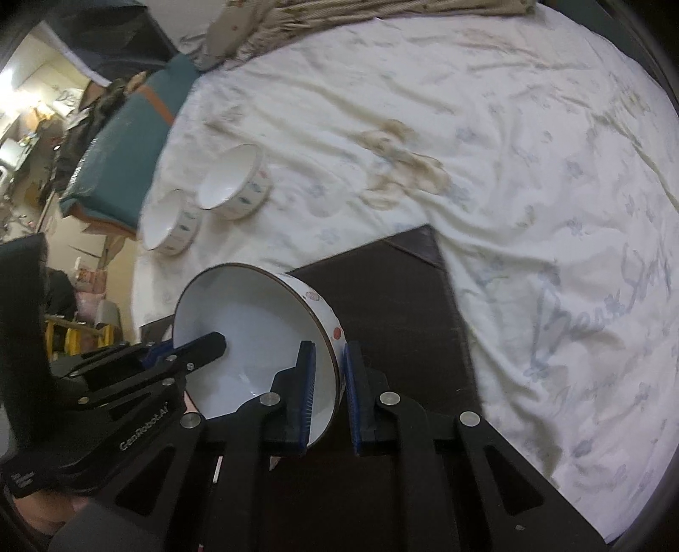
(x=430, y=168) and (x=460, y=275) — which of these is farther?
(x=430, y=168)

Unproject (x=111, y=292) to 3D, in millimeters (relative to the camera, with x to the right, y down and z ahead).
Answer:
(-1681, 74, 1507)

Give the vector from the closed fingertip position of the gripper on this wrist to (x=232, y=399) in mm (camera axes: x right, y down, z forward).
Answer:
(-72, 50, 41)

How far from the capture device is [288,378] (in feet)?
0.310

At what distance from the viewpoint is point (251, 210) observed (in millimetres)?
324

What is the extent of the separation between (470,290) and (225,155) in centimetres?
36.2

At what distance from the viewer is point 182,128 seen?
55.2 centimetres

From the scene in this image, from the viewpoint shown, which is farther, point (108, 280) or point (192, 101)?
point (108, 280)

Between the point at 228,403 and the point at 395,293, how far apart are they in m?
0.166

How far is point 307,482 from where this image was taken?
20.4 centimetres

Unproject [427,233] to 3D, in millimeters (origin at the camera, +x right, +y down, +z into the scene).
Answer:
(92, -46, 231)

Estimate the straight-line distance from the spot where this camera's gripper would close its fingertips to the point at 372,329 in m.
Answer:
0.106

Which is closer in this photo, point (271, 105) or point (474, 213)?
point (474, 213)

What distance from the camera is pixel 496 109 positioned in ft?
0.703

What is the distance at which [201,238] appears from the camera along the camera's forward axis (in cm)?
36.7

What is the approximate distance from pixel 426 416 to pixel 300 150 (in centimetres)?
35.2

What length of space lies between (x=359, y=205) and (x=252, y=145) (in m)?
0.174

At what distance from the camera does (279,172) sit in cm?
33.9

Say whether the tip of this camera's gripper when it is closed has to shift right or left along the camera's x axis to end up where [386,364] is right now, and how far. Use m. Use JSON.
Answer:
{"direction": "right", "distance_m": 0.048}

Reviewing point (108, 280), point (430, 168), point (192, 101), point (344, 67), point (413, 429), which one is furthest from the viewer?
point (108, 280)

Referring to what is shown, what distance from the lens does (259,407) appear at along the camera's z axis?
0.245ft

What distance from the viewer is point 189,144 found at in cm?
48.4

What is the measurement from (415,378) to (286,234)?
8.20 inches

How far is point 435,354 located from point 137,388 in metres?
0.215

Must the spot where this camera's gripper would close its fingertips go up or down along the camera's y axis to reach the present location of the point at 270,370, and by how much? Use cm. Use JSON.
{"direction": "down", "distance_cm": 2.3}

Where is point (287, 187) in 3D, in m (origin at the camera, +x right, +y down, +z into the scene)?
(-0.054, -0.124, 0.324)

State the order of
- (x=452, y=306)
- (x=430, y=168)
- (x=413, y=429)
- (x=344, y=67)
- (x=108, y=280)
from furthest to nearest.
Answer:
(x=108, y=280), (x=344, y=67), (x=430, y=168), (x=452, y=306), (x=413, y=429)
